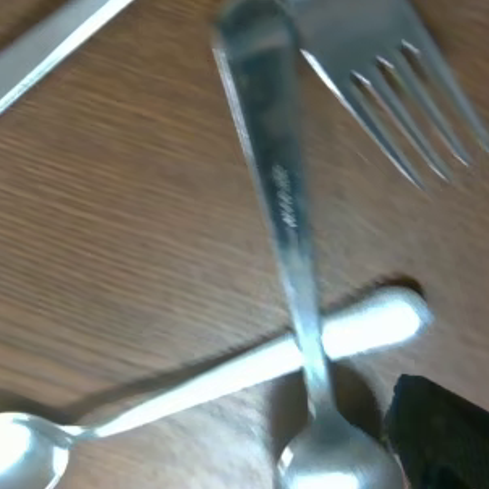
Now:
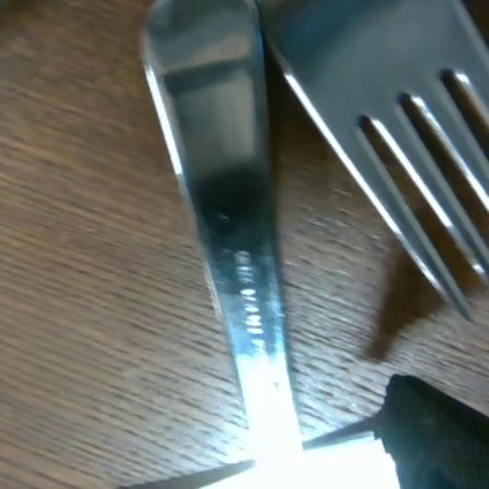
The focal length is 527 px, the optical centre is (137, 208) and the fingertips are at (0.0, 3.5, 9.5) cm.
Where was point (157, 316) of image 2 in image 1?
[218, 225]
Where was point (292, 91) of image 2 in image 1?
[305, 59]
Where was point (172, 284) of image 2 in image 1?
[229, 200]
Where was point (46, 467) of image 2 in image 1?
[127, 354]
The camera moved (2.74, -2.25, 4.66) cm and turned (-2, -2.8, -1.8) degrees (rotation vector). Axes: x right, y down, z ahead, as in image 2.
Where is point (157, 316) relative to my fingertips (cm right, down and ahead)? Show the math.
In image 1: (218, 225)
Lens distortion: small
Without the rotation = (218, 225) rotated by (2, 2.8, 1.8) degrees = (244, 210)
Shift in y = 210 - 316 = -106 px
Pixels from centre = 210 - 208 = 2 px
Depth = (focal length · move down - pixels from centre · move ahead) / shift = (527 · (-2.25) - 2 · 4.66) / (-106) = (-1185.75 - 9.32) / (-106) = -1195.07 / (-106) = 11.3 cm
Right of the camera = (x - centre x) · depth / focal length = (157 - 137) · 11.3 / 527 = 0.4 cm
Down from the camera = (y - centre y) · depth / focal length = (316 - 208) · 11.3 / 527 = 2.3 cm
From the fingertips = (right, down, depth) - fingertips = (0.4, 2.3, 11.3) - (0.0, 3.5, 9.5) = (0.4, -1.2, 1.8) cm
Between the fingers? no
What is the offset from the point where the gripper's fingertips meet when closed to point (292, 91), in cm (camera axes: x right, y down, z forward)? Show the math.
In image 1: (305, 59)
Lens distortion: small
Without the rotation = (305, 59) rotated by (2, 2.8, 1.8) degrees = (341, 42)
Shift in x = 341 - 292 = 49 px
Pixels from centre = 341 - 137 = 204 px
Depth = (focal length · move right - pixels from centre · move ahead) / shift = (527 · 2.74 - 204 · 4.66) / 49 = (1443.98 - 950.64) / 49 = 493.34 / 49 = 10.1 cm
Right of the camera = (x - centre x) · depth / focal length = (292 - 137) · 10.1 / 527 = 3.0 cm
Down from the camera = (y - centre y) · depth / focal length = (91 - 208) · 10.1 / 527 = -2.2 cm
From the fingertips = (right, down, depth) - fingertips = (3.0, -2.2, 10.1) - (0.0, 3.5, 9.5) = (3.0, -5.7, 0.6) cm
Between the fingers? no
